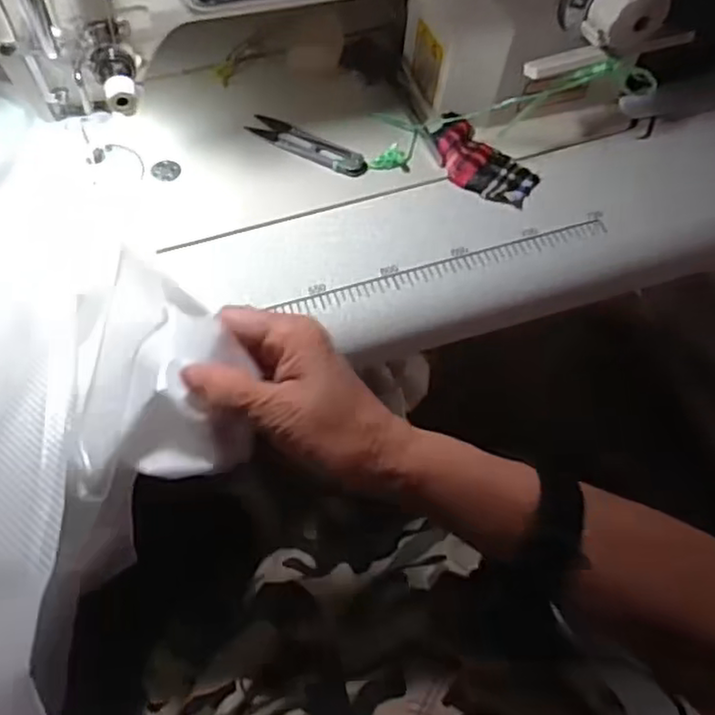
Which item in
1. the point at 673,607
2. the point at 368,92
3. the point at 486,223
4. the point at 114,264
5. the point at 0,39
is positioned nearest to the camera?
the point at 0,39

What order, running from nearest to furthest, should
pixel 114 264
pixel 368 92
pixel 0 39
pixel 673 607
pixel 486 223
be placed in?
pixel 0 39 → pixel 673 607 → pixel 114 264 → pixel 486 223 → pixel 368 92

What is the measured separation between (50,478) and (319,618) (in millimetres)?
267

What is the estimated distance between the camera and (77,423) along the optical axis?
1.153 ft

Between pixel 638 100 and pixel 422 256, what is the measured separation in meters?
0.211

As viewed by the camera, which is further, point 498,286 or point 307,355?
point 498,286

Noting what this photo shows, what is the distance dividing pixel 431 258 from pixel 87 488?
0.250 m

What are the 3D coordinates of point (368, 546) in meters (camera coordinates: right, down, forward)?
(0.006, 0.149, 0.561)

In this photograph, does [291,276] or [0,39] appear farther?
[291,276]

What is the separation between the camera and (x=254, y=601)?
50.2 centimetres

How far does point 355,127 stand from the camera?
49.6 cm

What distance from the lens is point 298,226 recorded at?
1.471ft

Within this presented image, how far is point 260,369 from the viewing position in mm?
340

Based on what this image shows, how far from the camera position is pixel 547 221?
1.508 feet

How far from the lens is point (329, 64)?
0.512 meters

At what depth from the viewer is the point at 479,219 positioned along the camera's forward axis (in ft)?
1.497

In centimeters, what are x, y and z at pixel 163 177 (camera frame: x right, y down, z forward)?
(-14.0, -13.1, 46.3)

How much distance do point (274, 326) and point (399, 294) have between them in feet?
0.401

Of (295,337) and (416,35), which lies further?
(416,35)

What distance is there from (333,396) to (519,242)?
0.191 meters

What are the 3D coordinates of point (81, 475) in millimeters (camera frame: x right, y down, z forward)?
(-143, 61, 341)

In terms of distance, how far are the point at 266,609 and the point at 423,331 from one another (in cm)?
23.1

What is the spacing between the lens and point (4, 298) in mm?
351
